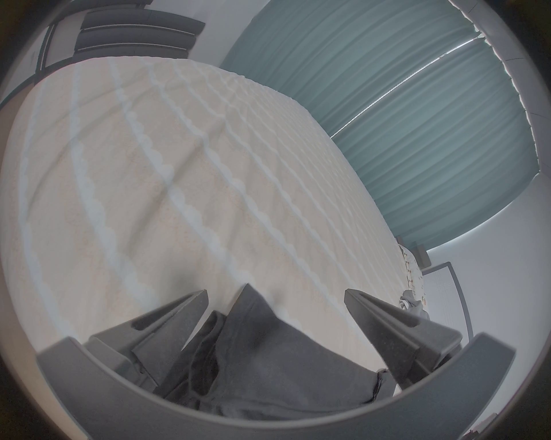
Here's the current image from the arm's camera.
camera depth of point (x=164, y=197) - 4.8 inches
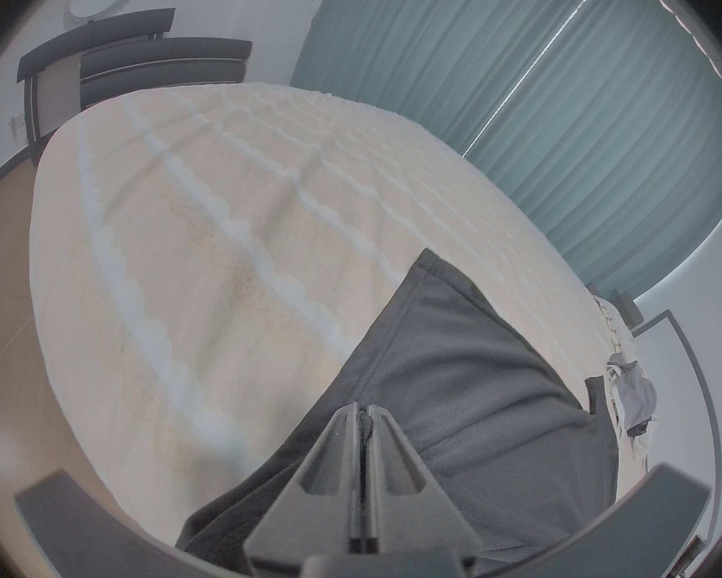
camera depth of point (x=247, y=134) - 8.2 inches
